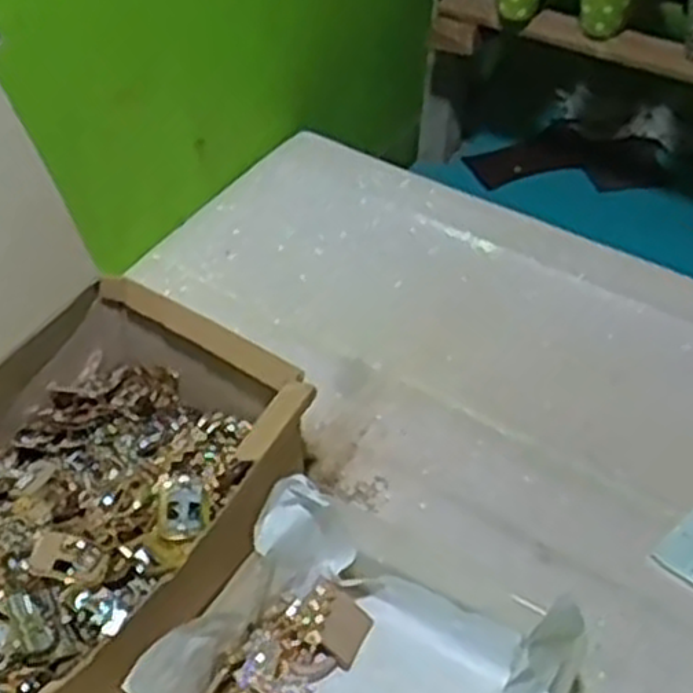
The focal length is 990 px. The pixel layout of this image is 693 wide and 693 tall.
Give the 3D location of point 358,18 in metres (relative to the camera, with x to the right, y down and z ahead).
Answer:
(0.011, -0.352, 1.068)

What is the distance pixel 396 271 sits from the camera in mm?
879

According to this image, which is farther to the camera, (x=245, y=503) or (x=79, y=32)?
(x=79, y=32)

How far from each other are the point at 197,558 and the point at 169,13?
1.538 feet

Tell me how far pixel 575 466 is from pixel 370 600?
0.195 metres

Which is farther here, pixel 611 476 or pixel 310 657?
pixel 611 476

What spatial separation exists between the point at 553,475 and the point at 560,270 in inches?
8.29

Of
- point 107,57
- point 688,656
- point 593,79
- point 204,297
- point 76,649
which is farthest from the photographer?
point 593,79

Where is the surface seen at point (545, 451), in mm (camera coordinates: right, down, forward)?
(146, 79, 759)

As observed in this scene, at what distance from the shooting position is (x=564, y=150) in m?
1.219

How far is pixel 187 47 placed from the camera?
2.740 feet

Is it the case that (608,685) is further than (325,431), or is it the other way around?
(325,431)

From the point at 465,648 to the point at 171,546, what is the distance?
0.648 feet

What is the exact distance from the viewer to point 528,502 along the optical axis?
2.380 feet

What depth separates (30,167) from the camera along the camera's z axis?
665 millimetres

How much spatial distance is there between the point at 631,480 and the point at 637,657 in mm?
143

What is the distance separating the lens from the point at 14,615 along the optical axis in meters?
0.582

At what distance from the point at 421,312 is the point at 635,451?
0.201 metres

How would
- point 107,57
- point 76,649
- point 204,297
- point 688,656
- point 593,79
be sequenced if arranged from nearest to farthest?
point 76,649
point 688,656
point 107,57
point 204,297
point 593,79

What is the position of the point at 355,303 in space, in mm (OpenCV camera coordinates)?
(6, -37, 858)

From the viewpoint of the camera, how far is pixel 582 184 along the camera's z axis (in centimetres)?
119.7

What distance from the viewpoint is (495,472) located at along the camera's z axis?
29.18 inches

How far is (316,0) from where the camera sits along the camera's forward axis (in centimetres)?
101.2
